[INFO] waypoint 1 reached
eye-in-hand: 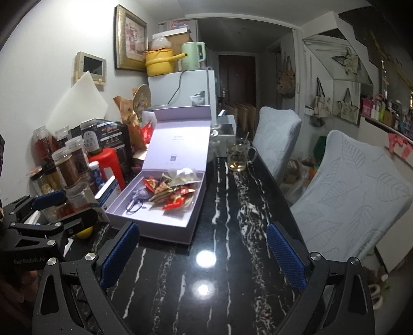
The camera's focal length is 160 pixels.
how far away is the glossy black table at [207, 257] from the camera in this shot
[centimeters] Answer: Approximately 29.4cm.
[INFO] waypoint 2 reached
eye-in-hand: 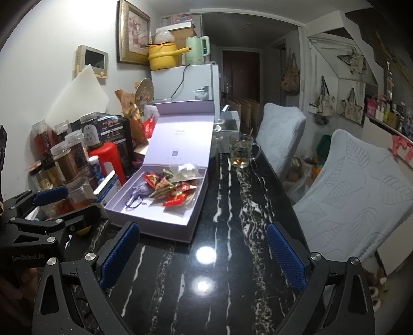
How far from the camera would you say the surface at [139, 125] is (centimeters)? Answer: Approximately 53.3cm.
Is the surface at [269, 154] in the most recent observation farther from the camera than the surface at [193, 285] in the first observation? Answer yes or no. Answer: Yes.
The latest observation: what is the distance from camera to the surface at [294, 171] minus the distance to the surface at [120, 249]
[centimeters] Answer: Approximately 151.8cm.
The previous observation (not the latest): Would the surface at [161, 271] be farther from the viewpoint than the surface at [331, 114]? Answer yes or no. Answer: No.
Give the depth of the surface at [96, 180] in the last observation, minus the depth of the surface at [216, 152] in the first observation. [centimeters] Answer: -29.7cm.
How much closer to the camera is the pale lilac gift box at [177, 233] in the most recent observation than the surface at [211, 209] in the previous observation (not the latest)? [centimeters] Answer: 11.7cm.
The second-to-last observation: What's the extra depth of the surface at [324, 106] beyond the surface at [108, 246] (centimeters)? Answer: Approximately 138.6cm.
